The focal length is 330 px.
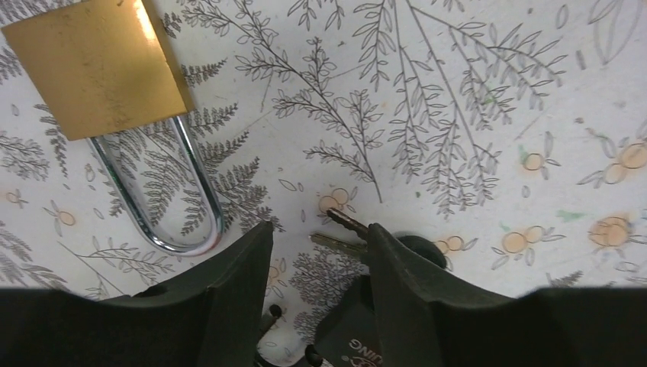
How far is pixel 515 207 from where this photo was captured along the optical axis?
0.15m

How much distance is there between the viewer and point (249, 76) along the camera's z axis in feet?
0.45

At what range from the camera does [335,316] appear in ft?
0.56

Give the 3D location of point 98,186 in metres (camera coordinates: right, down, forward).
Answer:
(-0.114, 0.000, 0.162)

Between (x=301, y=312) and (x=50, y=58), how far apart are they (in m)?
0.17

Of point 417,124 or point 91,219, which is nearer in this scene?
point 417,124

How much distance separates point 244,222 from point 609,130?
0.17 metres

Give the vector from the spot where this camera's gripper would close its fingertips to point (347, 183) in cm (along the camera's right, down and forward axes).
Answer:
(1.3, -2.0, 0.5)

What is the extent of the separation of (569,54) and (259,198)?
142mm

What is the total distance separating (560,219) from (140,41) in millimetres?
196

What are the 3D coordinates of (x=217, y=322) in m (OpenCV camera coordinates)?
(-0.024, 0.030, 0.073)

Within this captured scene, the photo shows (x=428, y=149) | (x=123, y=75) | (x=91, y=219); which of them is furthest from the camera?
(x=91, y=219)

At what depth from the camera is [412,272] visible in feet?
0.29

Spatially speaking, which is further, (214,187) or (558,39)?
(214,187)

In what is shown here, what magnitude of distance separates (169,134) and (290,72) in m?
0.06

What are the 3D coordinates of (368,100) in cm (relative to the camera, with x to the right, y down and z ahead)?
(1.8, -3.6, 13.7)

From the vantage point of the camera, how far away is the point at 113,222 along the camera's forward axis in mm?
171

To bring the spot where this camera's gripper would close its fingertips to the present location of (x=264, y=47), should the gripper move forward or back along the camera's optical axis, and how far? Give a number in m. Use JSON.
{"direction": "back", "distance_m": 0.019}

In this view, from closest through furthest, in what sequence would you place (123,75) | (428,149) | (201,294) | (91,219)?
(201,294)
(123,75)
(428,149)
(91,219)

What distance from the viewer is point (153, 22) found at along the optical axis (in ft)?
0.40

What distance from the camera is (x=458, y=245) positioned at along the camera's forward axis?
0.17 m

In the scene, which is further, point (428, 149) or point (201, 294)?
point (428, 149)

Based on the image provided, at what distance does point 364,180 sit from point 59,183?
0.498ft

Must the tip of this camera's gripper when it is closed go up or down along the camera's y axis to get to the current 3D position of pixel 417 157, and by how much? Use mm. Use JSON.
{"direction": "up", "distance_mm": 32}

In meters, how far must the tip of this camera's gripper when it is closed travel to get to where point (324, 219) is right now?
0.01

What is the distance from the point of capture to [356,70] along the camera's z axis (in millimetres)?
132

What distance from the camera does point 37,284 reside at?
195mm
